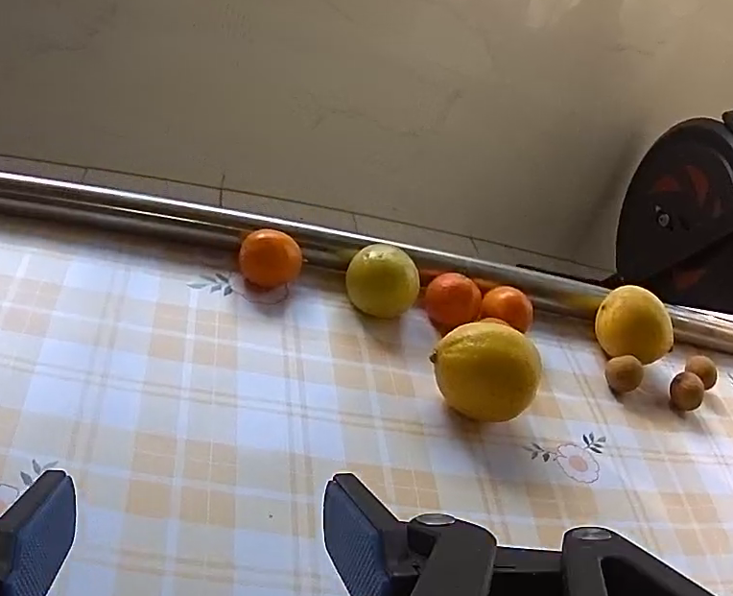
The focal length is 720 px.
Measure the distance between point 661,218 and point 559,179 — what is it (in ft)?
0.867

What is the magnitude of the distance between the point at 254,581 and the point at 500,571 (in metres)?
0.202

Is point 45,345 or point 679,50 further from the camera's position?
point 679,50

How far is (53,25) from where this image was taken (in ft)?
3.943

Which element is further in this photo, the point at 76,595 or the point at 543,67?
the point at 543,67

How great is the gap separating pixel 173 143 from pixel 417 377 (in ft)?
3.664

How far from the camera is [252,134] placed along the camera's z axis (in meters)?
1.384

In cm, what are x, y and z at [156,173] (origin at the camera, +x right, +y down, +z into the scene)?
(-42.6, -26.0, 141.8)

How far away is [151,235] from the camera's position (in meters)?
0.433

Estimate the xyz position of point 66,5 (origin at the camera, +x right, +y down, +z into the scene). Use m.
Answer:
(-0.540, -0.563, 1.189)

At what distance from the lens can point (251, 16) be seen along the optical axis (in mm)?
1252

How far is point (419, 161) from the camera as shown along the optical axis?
145.5 centimetres

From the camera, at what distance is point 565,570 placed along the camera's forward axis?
3.46 inches

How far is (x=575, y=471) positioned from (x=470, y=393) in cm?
8.2

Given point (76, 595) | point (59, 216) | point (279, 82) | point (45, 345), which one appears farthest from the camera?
point (279, 82)

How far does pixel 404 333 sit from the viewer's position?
440mm

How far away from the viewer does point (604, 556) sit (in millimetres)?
90

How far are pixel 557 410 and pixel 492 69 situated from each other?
1061 mm

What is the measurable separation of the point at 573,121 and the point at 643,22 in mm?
266

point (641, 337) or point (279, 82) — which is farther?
point (279, 82)

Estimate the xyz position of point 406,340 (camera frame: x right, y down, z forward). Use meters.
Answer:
(0.024, 0.025, 0.436)

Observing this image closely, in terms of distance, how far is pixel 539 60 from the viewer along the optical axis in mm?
1353

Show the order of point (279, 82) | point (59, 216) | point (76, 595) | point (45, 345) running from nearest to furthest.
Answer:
point (76, 595) < point (45, 345) < point (59, 216) < point (279, 82)
